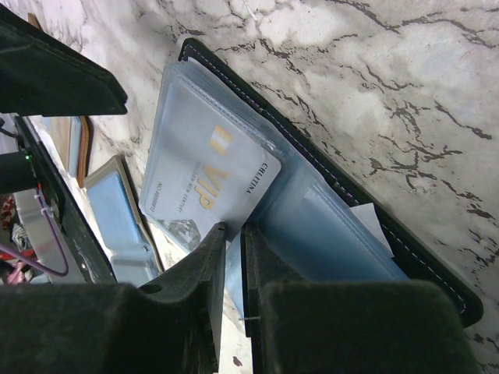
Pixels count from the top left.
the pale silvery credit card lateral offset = 12 mm left
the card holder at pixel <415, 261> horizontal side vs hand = Right
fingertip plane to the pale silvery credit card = 12 mm
